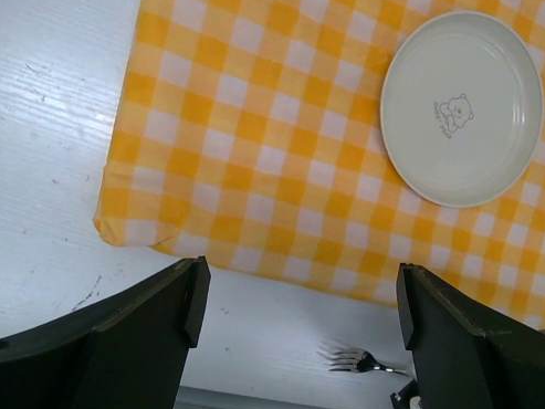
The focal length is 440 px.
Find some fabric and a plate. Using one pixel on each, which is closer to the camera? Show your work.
Fabric: at (249, 160), depth ≈ 40.8 cm
Plate: at (463, 88), depth ≈ 46.3 cm
Comparison: 40.8 < 46.3
Closer: fabric
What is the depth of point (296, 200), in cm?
42.2
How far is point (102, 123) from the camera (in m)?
0.370
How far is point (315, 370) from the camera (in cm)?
46.5
